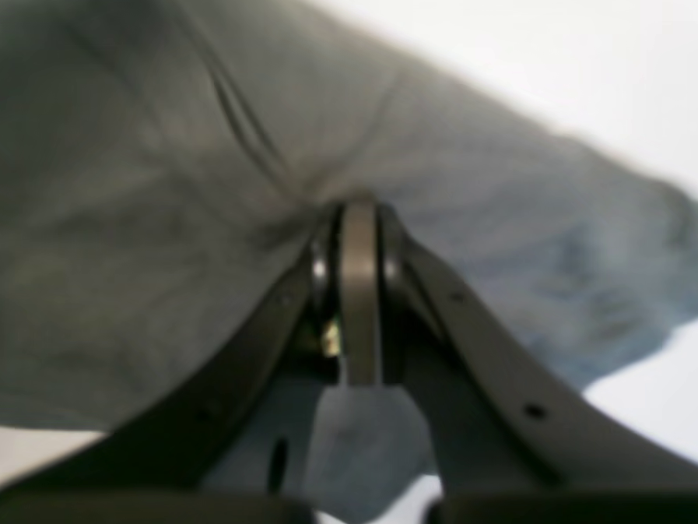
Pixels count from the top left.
Question: Is pixel (682, 419) set back farther from the camera than pixel (387, 61)? Return a boolean.
Answer: true

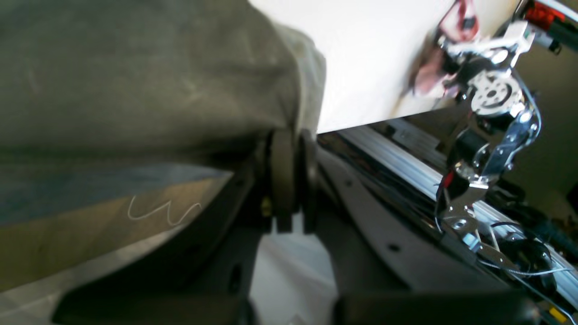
Question: Is pixel (396, 169) set back farther from the camera than pixel (354, 195)? Return a boolean.
Answer: true

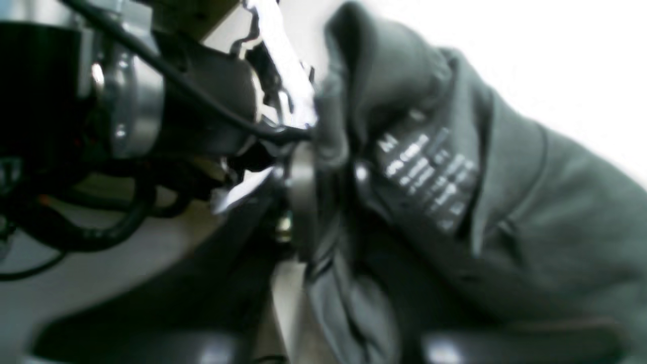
Question: Is pixel (423, 15) set back farther from the camera than pixel (565, 57)? Return a boolean.
Answer: true

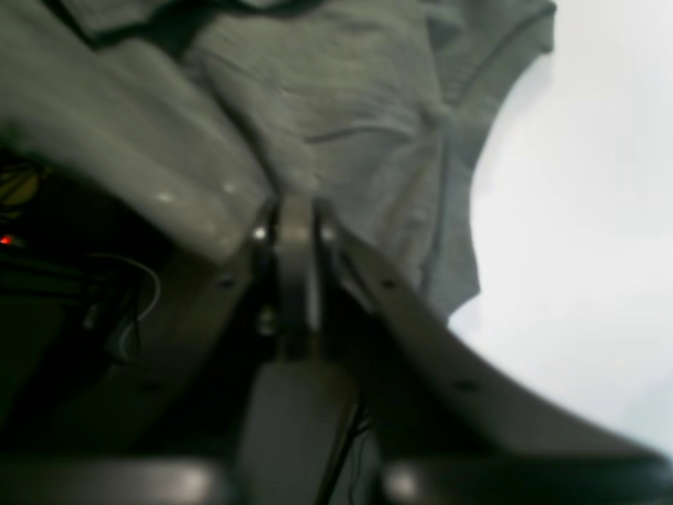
Question: Is pixel (592, 382) set back farther from the camera than pixel (160, 370)? Return a boolean.
Answer: true

